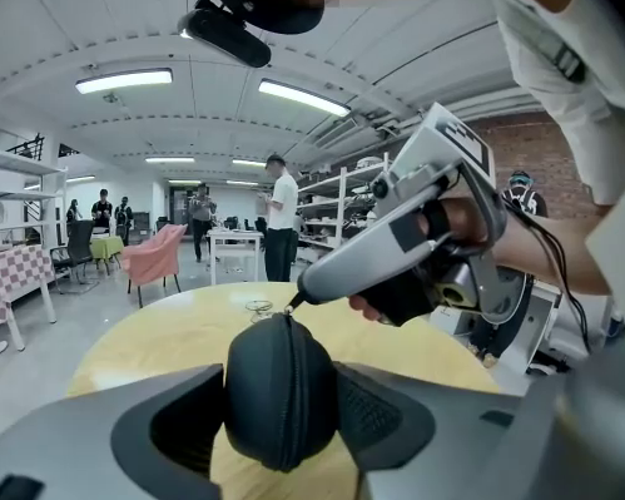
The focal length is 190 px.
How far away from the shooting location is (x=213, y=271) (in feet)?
6.18

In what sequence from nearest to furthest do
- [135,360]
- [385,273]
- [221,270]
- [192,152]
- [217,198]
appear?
[385,273]
[135,360]
[221,270]
[192,152]
[217,198]

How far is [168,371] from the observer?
148 millimetres

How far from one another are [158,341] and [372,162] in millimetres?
3304

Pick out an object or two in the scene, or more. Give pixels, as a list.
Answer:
- glasses case (278, 385)

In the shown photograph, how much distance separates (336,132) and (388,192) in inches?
145.25

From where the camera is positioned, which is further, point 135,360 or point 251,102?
point 251,102

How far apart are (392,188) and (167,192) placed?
653.0cm

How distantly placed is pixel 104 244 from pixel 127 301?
5.145ft

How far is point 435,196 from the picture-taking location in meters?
0.12

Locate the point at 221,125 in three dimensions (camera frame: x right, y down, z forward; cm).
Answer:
(-162.5, -242.7, 304.0)

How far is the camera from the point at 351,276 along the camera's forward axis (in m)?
0.11

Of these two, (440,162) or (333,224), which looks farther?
(333,224)

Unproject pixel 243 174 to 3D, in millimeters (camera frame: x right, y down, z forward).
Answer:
(-2000, -2320, 5317)

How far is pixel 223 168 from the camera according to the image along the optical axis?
499.2 cm

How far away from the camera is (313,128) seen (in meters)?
3.56

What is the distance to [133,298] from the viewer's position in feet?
5.15

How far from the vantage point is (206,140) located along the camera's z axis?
378.9 cm
